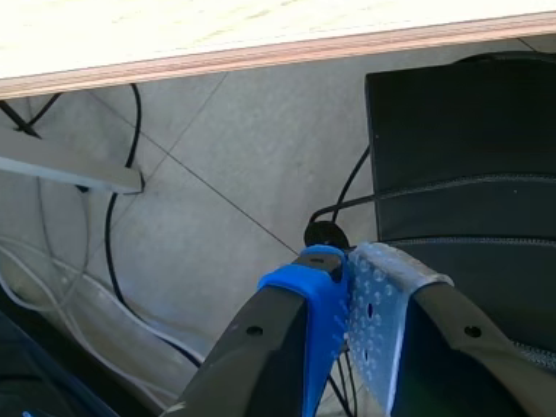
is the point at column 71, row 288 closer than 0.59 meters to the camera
nope
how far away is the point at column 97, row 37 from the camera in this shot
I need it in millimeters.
142 millimeters
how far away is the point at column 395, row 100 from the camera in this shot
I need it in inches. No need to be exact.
14 inches
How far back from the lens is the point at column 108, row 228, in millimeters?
907 millimeters
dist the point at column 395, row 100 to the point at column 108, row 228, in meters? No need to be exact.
0.65 meters
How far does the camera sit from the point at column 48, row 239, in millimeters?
919 millimeters
